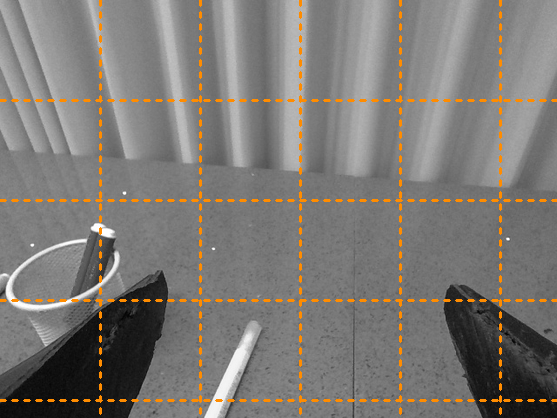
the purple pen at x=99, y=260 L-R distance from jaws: Left 16.4 cm
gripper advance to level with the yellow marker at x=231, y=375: 11.7 cm
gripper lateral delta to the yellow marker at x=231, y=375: Left 5.1 cm
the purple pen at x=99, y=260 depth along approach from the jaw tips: 16.3 cm
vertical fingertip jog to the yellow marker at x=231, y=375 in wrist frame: Down 20.8 cm
